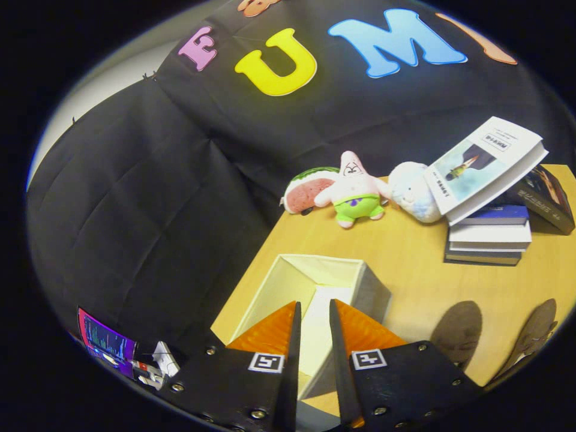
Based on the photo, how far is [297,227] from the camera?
72.4 centimetres

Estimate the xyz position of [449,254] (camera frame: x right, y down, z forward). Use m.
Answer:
(0.290, 0.077, 0.263)

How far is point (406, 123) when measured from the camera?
492 mm

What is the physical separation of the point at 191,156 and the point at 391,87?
3.412ft

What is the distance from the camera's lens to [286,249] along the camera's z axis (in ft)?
2.18

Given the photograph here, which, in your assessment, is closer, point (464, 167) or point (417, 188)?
point (464, 167)

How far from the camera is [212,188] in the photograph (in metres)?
1.06

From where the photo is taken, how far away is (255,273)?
67.0cm

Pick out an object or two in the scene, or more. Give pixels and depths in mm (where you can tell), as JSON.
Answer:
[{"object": "white plush", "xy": [414, 191], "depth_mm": 363}, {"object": "watermelon plush", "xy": [305, 191], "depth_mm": 667}, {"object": "wooden table", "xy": [419, 270], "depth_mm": 319}, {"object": "open book", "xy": [482, 165]}, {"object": "pink star plush", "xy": [354, 191], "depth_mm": 483}, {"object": "pale fabric storage box", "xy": [368, 288], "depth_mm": 241}]

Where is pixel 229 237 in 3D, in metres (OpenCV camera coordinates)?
(-0.337, 0.140, 1.086)

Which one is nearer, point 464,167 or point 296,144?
point 464,167

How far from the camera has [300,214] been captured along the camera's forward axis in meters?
0.78

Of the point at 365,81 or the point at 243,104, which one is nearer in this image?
the point at 365,81

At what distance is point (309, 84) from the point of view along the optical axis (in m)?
0.55

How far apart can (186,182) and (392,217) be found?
99.5 centimetres

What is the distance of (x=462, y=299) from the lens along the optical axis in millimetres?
211

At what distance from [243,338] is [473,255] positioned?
375 millimetres

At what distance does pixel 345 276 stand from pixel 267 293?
149 mm
